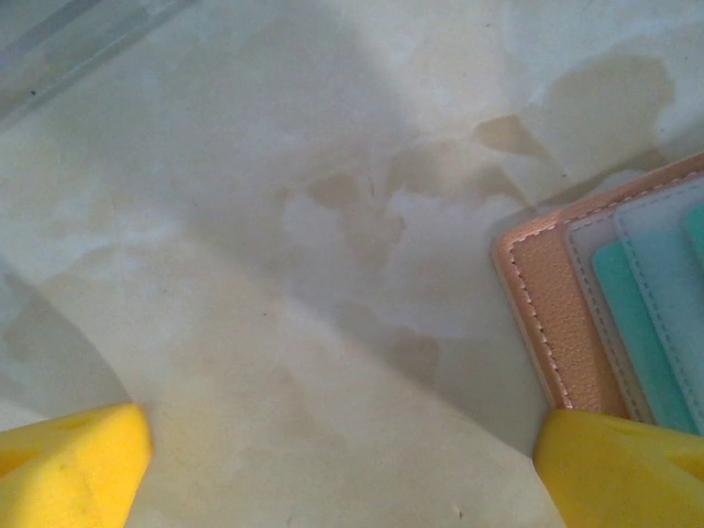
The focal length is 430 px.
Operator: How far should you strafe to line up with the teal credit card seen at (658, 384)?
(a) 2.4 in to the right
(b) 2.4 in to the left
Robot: a
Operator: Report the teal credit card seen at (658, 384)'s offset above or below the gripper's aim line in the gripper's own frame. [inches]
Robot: 0.6 in up
